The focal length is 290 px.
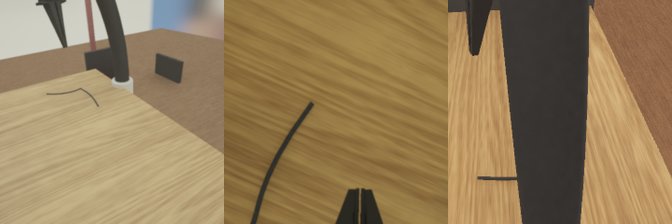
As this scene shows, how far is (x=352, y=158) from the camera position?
0.357 m

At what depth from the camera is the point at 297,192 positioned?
14.16 inches

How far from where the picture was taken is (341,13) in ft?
1.175

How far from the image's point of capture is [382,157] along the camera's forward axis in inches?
13.96

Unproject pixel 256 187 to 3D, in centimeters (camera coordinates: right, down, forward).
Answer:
(-9.6, 9.3, 36.2)

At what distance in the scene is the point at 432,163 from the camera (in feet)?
1.153

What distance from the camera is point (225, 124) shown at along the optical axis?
365mm

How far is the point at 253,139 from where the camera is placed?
0.363 m

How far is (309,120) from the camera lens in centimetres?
36.0

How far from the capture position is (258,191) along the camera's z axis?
1.188ft
